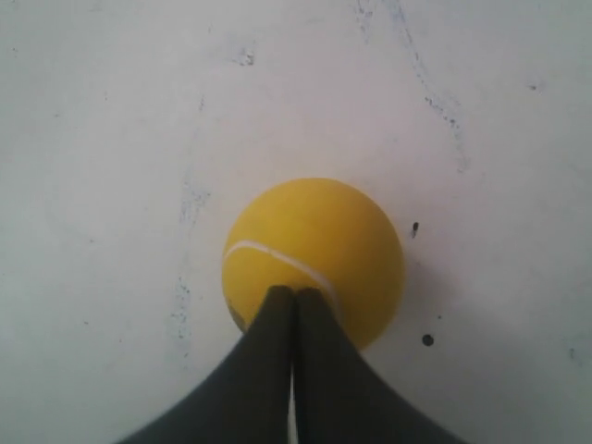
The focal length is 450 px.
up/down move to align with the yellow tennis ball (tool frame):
1.9 centimeters up.
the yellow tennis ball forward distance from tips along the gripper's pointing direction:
1.5 centimeters.
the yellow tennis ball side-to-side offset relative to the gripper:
0.7 centimeters right.
